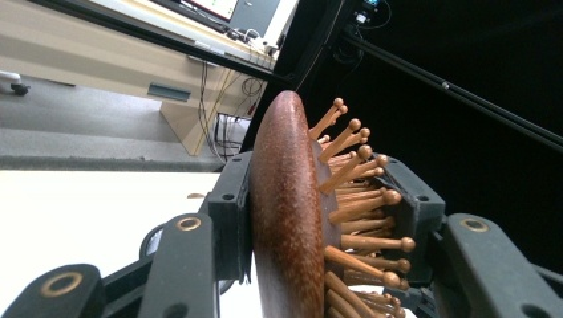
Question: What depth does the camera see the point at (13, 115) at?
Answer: about 134.8 cm

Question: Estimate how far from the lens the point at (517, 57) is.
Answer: about 98.1 cm

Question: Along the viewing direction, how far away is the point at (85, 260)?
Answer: about 31.1 cm

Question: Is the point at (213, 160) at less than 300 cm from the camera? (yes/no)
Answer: yes

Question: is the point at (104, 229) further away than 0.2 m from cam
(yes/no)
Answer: yes

